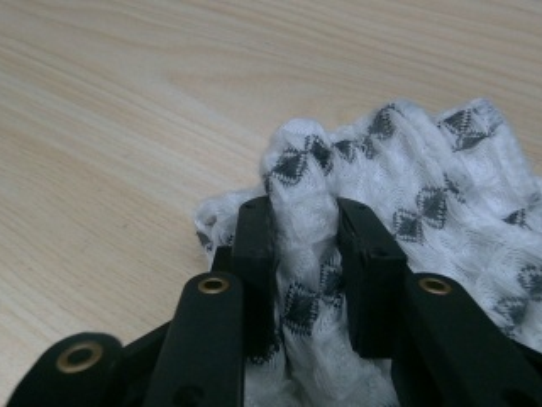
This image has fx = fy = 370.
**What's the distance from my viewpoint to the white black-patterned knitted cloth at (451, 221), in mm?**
97mm

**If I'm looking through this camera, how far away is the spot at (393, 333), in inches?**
3.0in

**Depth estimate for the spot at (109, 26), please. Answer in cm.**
18.1cm

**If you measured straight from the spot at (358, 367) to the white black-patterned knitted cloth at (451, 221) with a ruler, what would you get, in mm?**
45mm

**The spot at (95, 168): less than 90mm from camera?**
No

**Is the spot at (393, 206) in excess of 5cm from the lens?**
Yes

